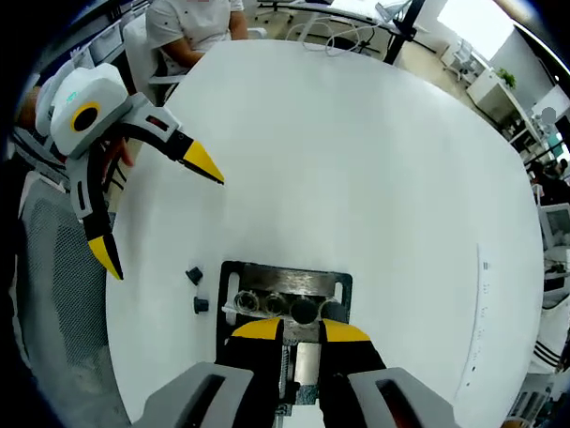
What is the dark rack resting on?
The white table.
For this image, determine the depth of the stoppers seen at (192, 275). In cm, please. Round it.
From the lens, the stoppers seen at (192, 275) is about 19 centimetres away.
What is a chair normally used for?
It is used for sitting on.
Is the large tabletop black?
No, it's white.
